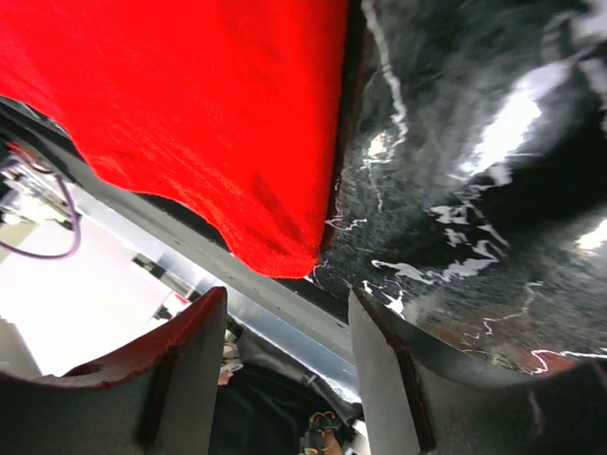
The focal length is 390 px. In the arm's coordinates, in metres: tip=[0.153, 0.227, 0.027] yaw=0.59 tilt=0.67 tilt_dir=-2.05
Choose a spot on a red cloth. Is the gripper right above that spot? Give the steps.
Red cloth: pixel (200, 104)
Where the gripper would land: (303, 271)
Offset right in the picture ≈ -0.036 m
Offset up in the picture ≈ 0.064 m
Picture right, in the arm's axes = (cos(yaw), sin(yaw)) = (cos(0.59), sin(0.59)) = (0.831, 0.556)
Picture up, in the arm's axes = (-sin(yaw), cos(yaw)) = (-0.556, 0.831)
Move = offset right · picture right + offset up · picture up = -0.036 · (0.831, 0.556) + 0.064 · (-0.556, 0.831) = (-0.066, 0.033) m
Goal = tip + move = (0.153, 0.227) + (-0.066, 0.033) = (0.087, 0.260) m
Distance to move = √((-0.066)² + 0.033²) = 0.074 m
Lined up (within 0.02 m)? 0.074 ≥ 0.02, so no
